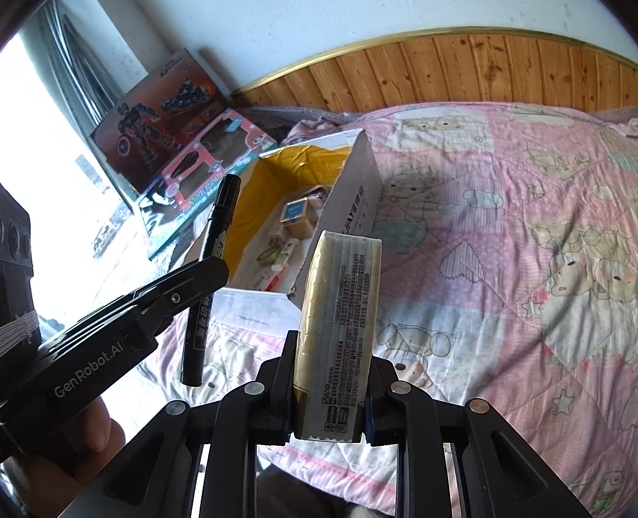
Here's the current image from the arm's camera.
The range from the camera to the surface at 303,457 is 22.4cm.
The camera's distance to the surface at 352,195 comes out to 32.9cm.
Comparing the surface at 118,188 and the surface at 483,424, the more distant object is the surface at 118,188.
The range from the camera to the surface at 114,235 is 405.0cm.
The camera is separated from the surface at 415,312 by 28.6cm.
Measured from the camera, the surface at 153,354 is 43.6cm away.
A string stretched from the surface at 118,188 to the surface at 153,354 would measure 79.0cm.
